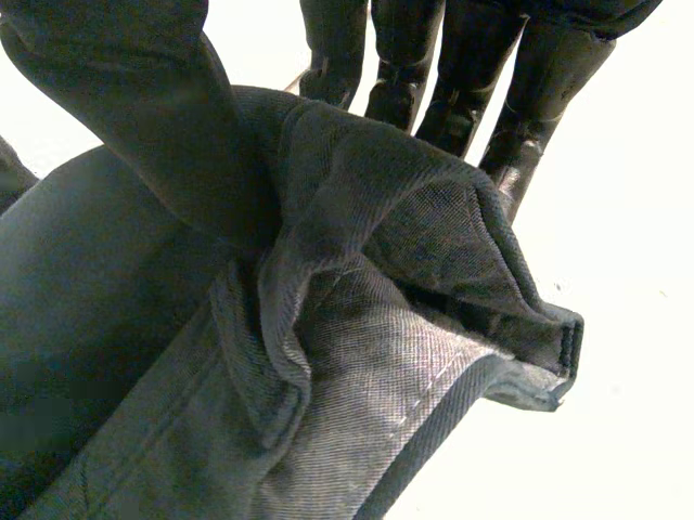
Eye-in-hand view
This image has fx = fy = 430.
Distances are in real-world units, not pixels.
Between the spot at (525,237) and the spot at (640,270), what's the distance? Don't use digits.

one hundred fifty millimetres

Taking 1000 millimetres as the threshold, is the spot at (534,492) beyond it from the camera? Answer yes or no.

no

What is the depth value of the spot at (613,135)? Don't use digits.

six hundred seventeen millimetres

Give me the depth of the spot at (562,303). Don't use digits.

five hundred ninety millimetres

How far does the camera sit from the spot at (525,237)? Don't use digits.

six hundred thirty-three millimetres

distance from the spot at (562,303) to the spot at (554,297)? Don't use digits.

thirteen millimetres

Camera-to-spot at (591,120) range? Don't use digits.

six hundred thirty-four millimetres

